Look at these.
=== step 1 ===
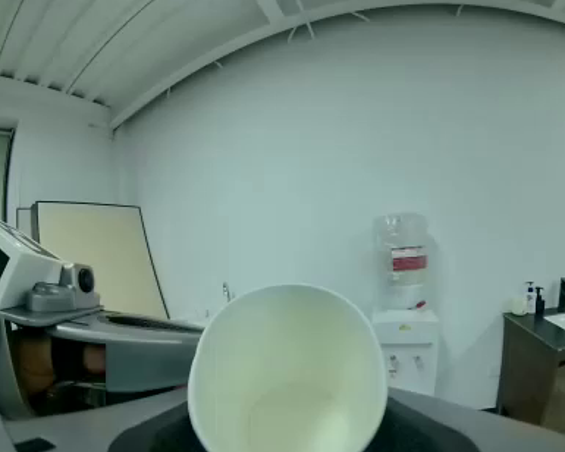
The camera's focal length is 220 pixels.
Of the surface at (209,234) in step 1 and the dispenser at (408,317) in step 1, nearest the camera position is the dispenser at (408,317) in step 1.
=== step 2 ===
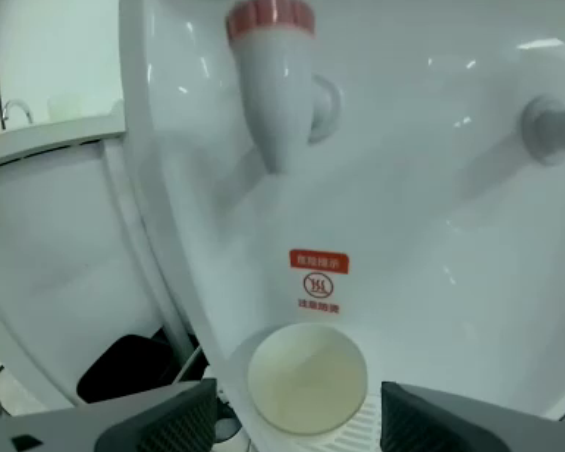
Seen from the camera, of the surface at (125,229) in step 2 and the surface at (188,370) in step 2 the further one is the surface at (125,229) in step 2.
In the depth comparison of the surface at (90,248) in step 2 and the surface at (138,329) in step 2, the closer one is the surface at (90,248) in step 2.
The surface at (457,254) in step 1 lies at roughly 38.4 inches from the camera.
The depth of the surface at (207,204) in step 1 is 63.1 inches.
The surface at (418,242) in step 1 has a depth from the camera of 34.3 inches.
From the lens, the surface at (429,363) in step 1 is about 29.6 inches away.
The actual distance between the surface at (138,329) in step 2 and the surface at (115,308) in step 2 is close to 4.2 inches.
